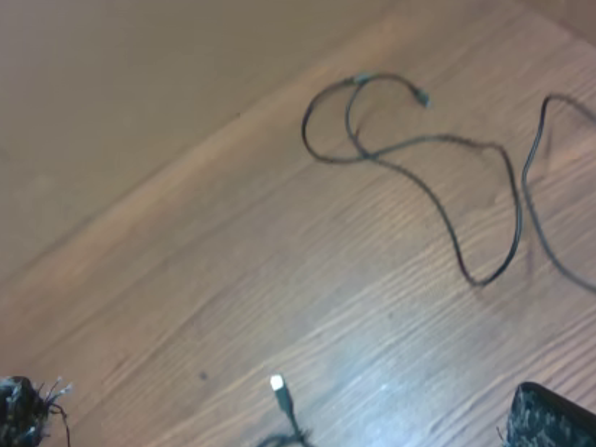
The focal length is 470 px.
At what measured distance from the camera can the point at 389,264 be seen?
1.914 ft

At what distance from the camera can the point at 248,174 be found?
0.713 meters

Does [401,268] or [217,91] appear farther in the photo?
[217,91]

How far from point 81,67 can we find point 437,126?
1.568ft

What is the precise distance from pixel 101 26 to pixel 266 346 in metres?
0.447

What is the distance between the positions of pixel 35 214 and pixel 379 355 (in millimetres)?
551

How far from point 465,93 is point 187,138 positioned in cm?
42.4

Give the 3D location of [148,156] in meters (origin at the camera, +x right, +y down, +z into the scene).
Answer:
(-0.239, -0.106, 0.743)

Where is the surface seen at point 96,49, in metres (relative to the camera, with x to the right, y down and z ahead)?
(-0.257, -0.221, 0.590)

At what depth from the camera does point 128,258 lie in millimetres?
709

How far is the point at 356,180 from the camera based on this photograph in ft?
2.134

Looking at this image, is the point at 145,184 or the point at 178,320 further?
the point at 145,184

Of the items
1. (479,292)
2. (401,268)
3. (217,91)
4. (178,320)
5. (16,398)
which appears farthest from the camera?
(217,91)

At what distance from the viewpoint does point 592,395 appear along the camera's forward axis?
463mm

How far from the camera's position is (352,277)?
1.936 feet

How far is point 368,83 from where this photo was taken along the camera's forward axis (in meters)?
0.722

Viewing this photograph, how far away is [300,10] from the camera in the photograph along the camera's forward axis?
2.306ft

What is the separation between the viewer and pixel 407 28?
751 millimetres

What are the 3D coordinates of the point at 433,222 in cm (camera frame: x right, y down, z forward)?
(16.9, -0.2, 59.2)

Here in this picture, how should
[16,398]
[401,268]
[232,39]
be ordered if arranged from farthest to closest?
[232,39] > [401,268] > [16,398]

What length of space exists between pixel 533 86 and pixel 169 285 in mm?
566

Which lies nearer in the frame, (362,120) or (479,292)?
(479,292)

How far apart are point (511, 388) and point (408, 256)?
0.594ft
